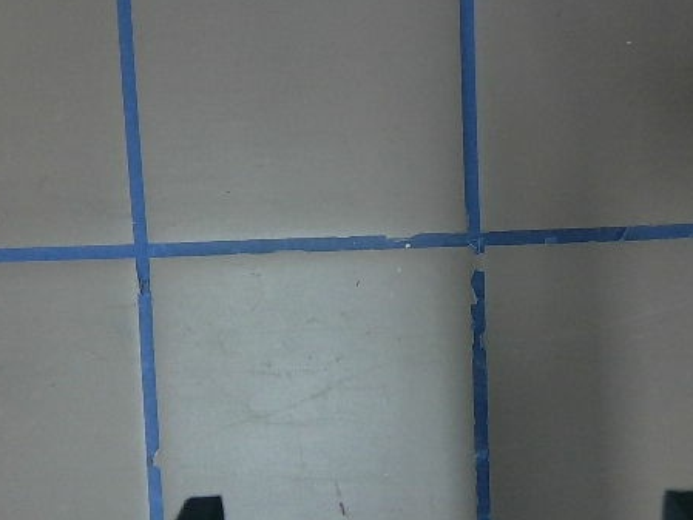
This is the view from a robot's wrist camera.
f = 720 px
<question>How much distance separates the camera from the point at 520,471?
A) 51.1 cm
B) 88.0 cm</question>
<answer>A</answer>
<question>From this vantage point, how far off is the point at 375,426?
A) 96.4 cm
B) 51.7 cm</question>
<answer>B</answer>
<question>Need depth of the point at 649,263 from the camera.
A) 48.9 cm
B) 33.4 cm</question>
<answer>A</answer>
